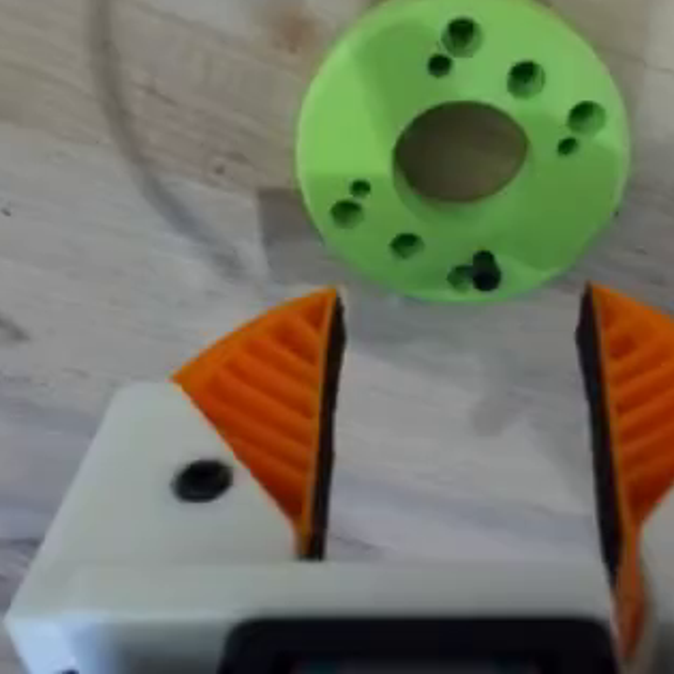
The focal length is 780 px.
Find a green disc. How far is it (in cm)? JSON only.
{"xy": [454, 43], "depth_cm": 19.2}
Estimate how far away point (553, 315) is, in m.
0.254
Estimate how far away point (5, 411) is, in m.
0.271
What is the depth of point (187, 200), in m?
0.231
